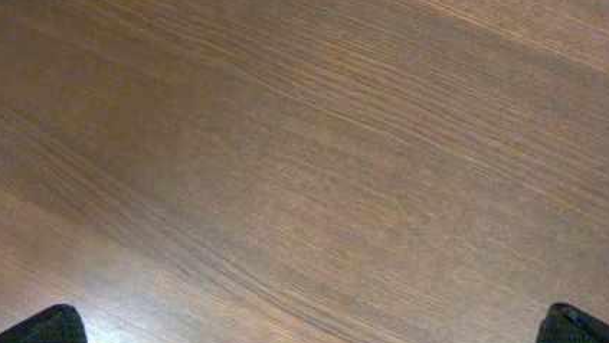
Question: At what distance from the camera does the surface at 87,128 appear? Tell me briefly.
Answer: Roughly 40.6 cm.

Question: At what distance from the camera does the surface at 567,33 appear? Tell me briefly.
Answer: Roughly 34.3 cm.

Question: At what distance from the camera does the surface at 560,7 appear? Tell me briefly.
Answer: Roughly 34.4 cm.

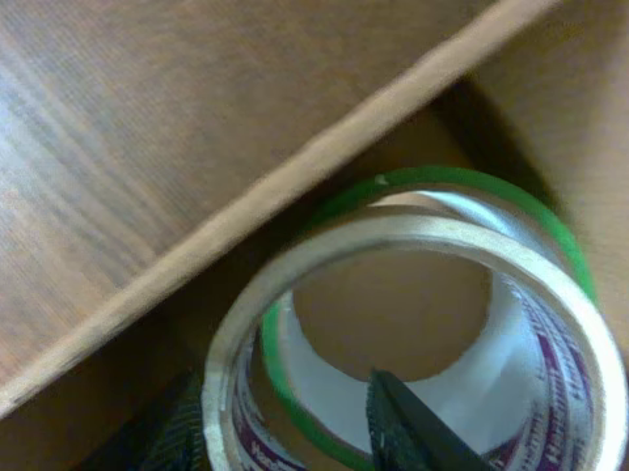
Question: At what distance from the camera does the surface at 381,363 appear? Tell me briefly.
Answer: Roughly 17.0 cm.

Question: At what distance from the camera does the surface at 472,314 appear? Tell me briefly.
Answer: Roughly 16.8 cm.

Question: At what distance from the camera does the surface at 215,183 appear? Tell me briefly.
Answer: Roughly 15.9 cm.

